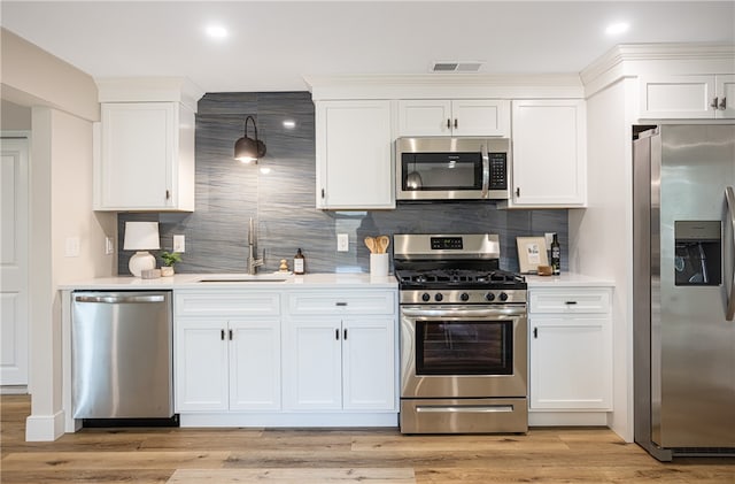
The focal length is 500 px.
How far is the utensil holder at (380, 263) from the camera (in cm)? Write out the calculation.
Edges: (379, 253), (379, 277)
Actual size ≈ 16.3 cm
Apparent size = 277 - 253 = 24 px
Distance from the camera = focal length * actual size / apparent size = 500 * 16.3 / 24 = 339.6 cm
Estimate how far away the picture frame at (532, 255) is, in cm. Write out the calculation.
Edges: (532, 236), (532, 274)
Actual size ≈ 27.8 cm
Apparent size = 274 - 236 = 38 px
Distance from the camera = focal length * actual size / apparent size = 500 * 27.8 / 38 = 365.8 cm
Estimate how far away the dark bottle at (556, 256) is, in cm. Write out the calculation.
Edges: (555, 233), (556, 275)
Actual size ≈ 30.3 cm
Apparent size = sqrt((556 - 555)^2 + (275 - 233)^2) = 42 px
Distance from the camera = focal length * actual size / apparent size = 500 * 30.3 / 42 = 360.7 cm
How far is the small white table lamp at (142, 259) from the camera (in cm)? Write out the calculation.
Edges: (139, 221), (139, 277)
Actual size ≈ 40.0 cm
Apparent size = 277 - 221 = 56 px
Distance from the camera = focal length * actual size / apparent size = 500 * 40.0 / 56 = 357.1 cm
